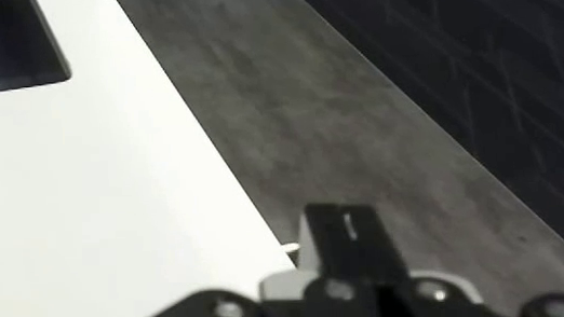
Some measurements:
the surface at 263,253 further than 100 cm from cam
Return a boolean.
False
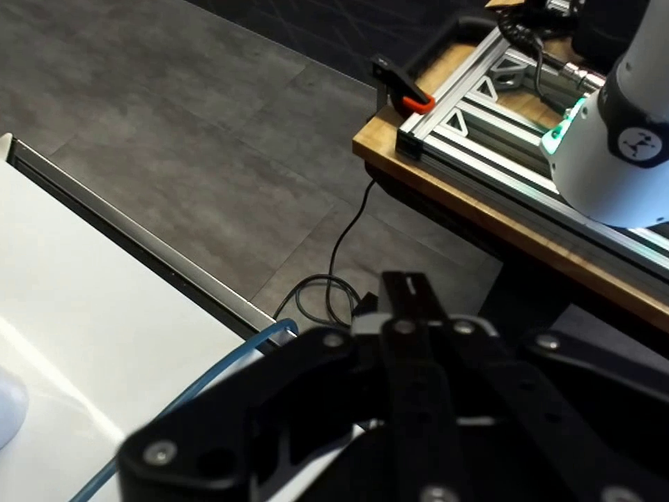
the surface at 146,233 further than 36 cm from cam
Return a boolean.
True
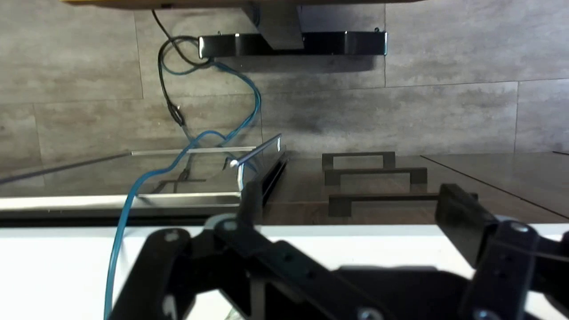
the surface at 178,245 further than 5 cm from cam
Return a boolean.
True
